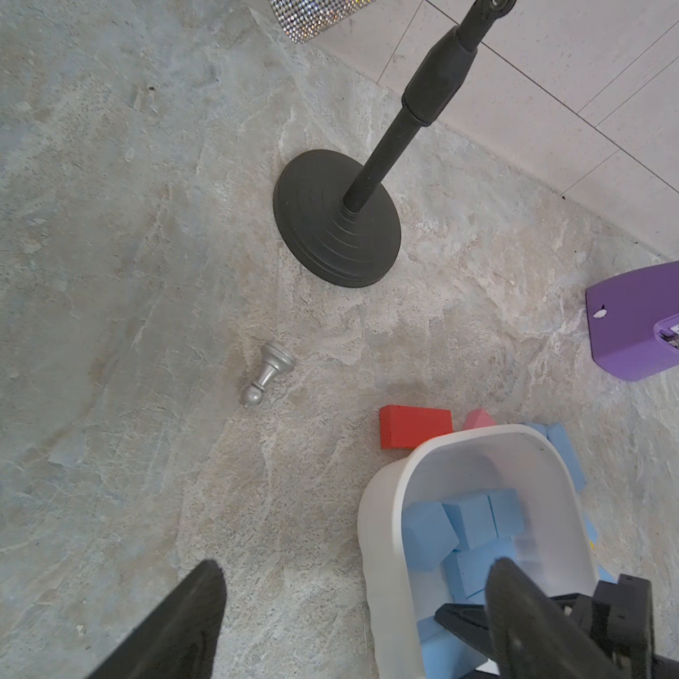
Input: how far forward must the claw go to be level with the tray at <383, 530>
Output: That'd be 81 millimeters.
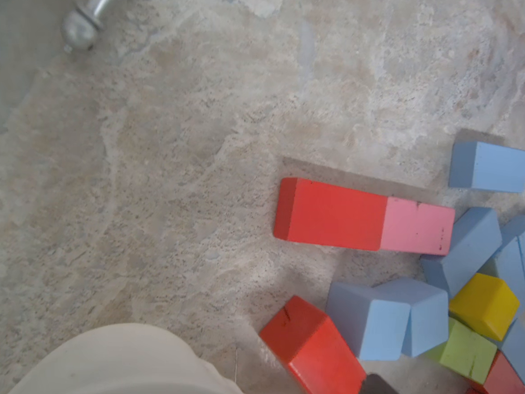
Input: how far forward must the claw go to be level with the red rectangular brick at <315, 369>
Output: That'd be 29 millimeters.
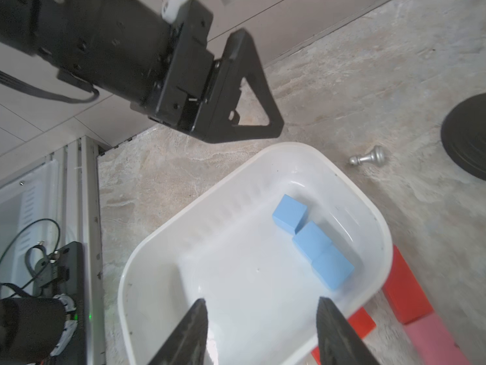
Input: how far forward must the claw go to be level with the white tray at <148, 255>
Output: That'd be 119 millimeters.
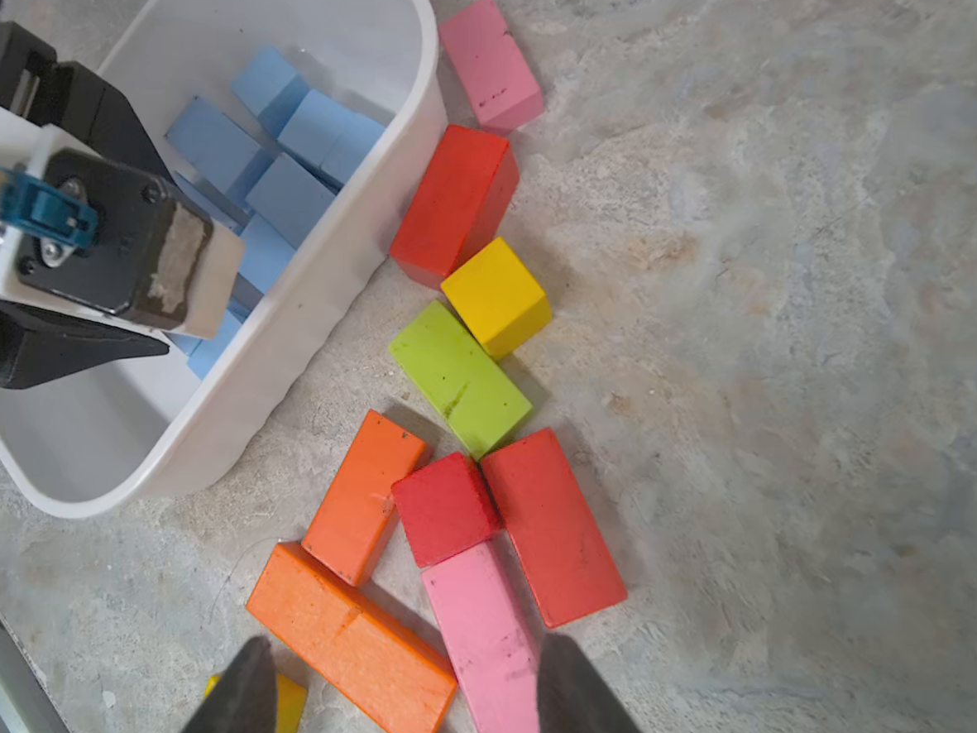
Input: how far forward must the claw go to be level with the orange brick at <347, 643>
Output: That'd be 82 millimeters.
